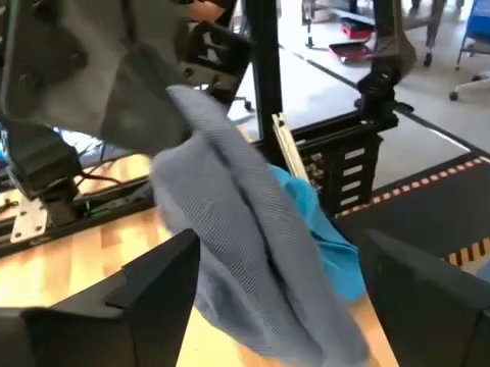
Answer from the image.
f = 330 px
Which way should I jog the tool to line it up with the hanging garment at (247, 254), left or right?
Left
